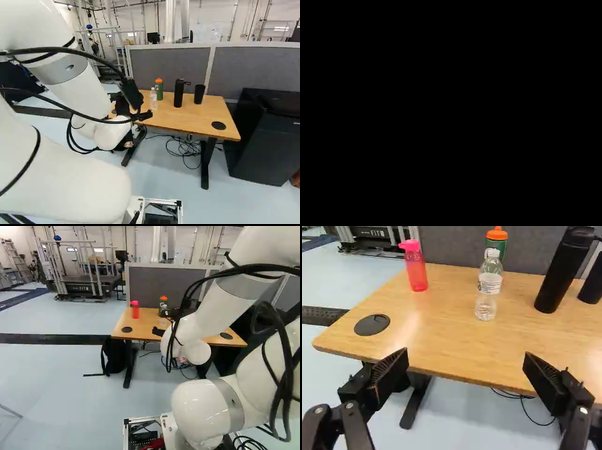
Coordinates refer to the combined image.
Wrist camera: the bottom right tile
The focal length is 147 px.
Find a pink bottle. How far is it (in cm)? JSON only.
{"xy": [416, 265], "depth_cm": 52.0}
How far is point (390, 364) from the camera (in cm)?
14.3
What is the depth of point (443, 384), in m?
1.008
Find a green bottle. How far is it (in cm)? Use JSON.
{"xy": [496, 243], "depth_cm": 47.8}
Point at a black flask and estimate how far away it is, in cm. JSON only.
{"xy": [563, 268], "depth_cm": 40.6}
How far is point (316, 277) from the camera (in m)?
2.224
